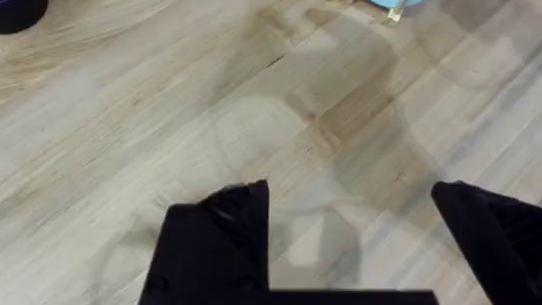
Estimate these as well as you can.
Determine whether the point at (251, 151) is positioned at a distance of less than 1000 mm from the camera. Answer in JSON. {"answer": true}
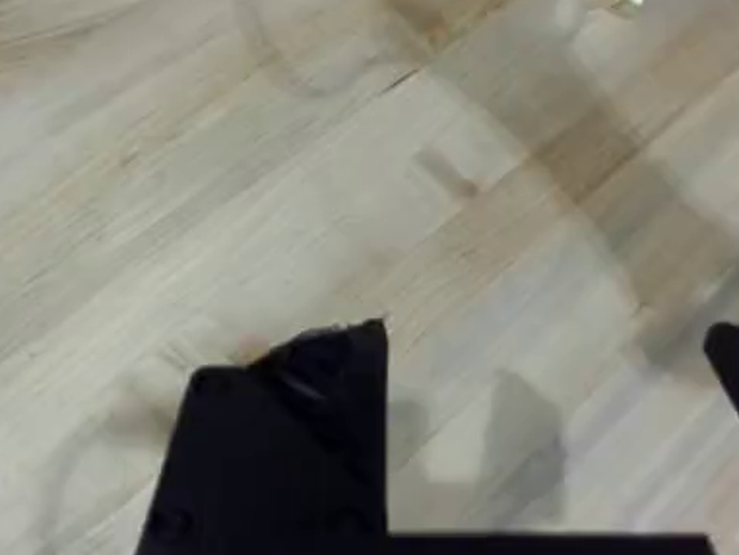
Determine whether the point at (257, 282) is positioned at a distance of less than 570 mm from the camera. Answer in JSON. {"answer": true}
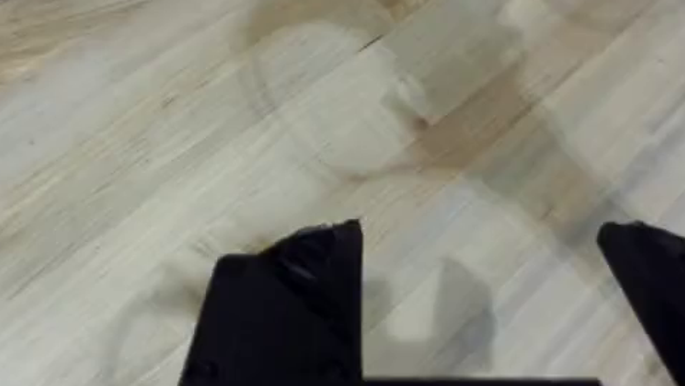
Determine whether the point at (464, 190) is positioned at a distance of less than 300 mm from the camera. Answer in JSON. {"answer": false}
